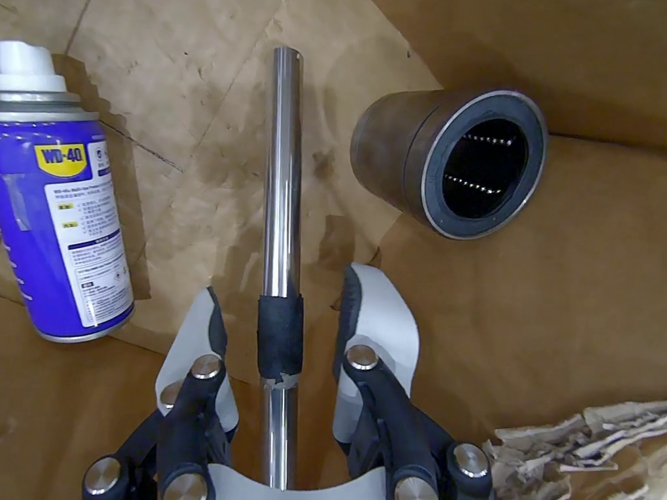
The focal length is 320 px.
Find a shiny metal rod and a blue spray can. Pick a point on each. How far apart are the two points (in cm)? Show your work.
Shiny metal rod: pixel (280, 178), depth ≈ 10.3 cm
Blue spray can: pixel (55, 210), depth ≈ 11.7 cm
Difference in the image plane ≈ 8.6 cm
Depth difference = 11.7 − 10.3 = 1.4 cm
Distance = √(difference in the image plane² + depth difference²) = √(8.6² + 1.4²) = 8.7 cm
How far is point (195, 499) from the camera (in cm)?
6.1
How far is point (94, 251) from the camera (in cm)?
13.2
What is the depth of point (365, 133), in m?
0.148
